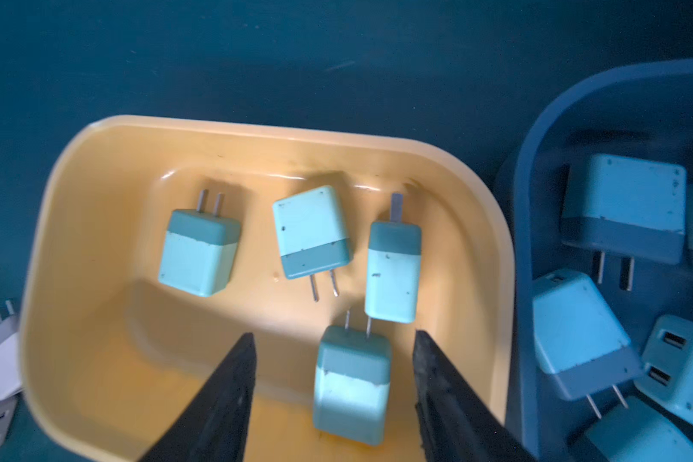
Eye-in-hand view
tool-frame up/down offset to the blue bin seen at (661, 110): up 0.057 m
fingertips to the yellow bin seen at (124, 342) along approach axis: 0.073 m
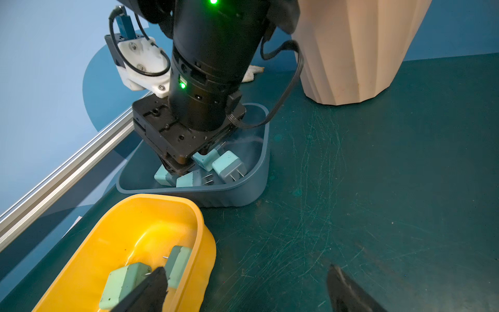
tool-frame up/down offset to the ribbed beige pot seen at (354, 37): up 0.123 m
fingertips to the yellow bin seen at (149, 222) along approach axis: 0.126 m
